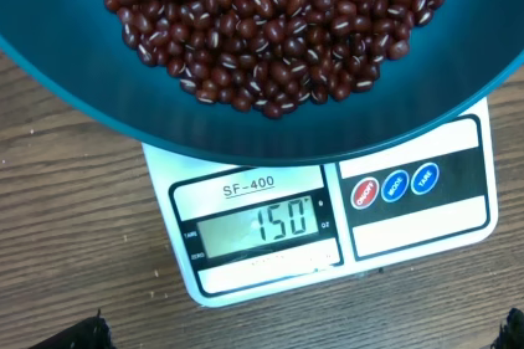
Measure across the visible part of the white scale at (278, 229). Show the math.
Real size ≈ 15.2 cm
Edges: (166, 228), (494, 183)
Size in pixels = √((494 − 166)² + (228 − 183)²) = 331 px
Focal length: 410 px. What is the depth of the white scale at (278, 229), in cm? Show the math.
Depth = focal length × real size ÷ size in pixels = 410 × 15.2 ÷ 331 = 18.8 cm
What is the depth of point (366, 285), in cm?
20.9
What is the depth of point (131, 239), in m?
0.196
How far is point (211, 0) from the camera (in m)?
0.136
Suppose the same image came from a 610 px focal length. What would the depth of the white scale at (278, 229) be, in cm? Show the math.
Depth = focal length × real size ÷ size in pixels = 610 × 15.2 ÷ 331 = 28.0 cm
